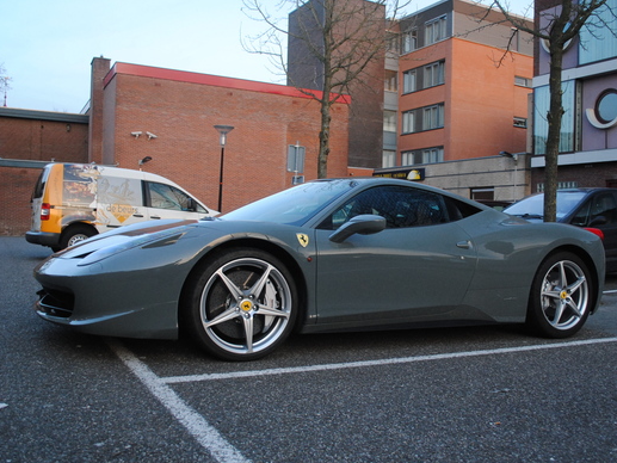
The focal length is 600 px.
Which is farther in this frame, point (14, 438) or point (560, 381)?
point (560, 381)

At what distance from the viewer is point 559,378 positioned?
365 centimetres

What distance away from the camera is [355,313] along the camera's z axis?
4.05 meters

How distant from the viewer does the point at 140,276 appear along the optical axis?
11.6 feet

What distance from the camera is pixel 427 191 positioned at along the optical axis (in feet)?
15.5

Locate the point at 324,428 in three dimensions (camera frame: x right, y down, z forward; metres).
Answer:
(0.07, 0.88, 2.68)

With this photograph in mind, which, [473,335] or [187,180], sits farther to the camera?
[187,180]

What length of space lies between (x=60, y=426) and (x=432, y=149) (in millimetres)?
38048

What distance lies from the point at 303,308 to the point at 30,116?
116 feet

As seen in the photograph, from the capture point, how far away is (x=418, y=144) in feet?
132

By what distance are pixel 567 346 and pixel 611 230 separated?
16.9 feet

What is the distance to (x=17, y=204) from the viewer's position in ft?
83.2

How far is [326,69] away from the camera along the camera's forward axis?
653 inches

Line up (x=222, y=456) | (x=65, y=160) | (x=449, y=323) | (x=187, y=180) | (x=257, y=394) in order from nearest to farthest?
(x=222, y=456) < (x=257, y=394) < (x=449, y=323) < (x=187, y=180) < (x=65, y=160)

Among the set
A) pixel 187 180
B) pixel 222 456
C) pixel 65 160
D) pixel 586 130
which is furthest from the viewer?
pixel 65 160

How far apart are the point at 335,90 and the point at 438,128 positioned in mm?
9887

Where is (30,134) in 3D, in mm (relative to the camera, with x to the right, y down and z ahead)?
(-15996, -5602, 35082)

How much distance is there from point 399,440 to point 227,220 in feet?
7.02

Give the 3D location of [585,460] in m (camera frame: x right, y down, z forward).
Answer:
(1.13, 0.93, 2.41)

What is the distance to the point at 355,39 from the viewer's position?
17.7m

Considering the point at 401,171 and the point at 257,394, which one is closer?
the point at 257,394

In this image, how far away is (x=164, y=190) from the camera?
39.5 ft

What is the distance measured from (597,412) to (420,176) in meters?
30.2
